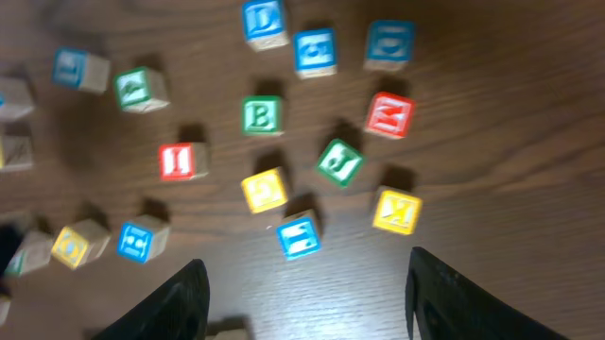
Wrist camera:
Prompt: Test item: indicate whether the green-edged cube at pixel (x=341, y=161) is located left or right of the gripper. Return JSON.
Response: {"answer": "right"}

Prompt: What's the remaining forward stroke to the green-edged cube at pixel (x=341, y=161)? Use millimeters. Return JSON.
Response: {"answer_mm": 156}

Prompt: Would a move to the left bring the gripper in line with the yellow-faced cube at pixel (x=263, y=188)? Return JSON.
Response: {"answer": true}

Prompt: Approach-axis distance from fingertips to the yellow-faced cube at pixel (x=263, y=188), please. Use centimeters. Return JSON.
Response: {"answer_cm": 15.6}

